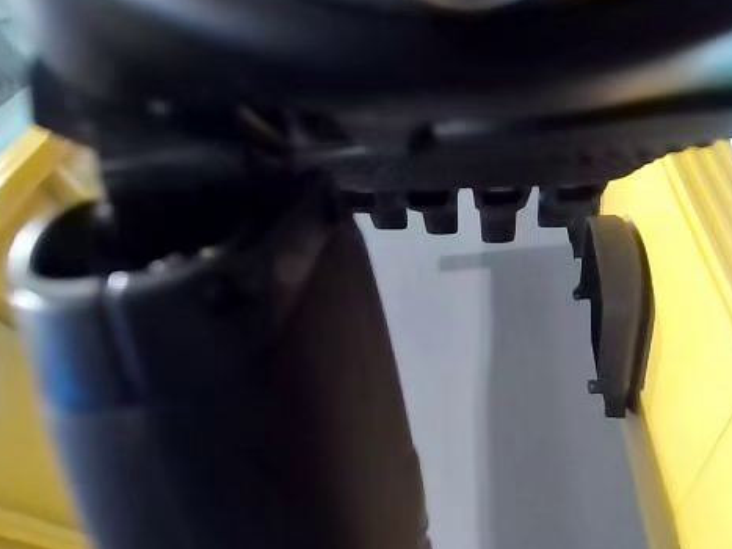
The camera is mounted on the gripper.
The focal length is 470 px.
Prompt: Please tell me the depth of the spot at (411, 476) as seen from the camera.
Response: 88 millimeters.

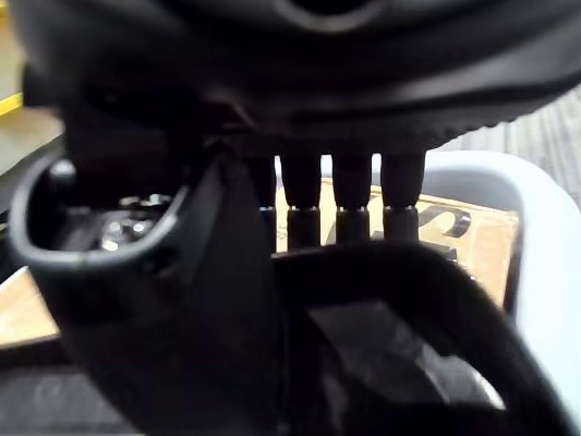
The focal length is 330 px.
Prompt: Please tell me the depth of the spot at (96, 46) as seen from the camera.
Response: 43 millimeters.

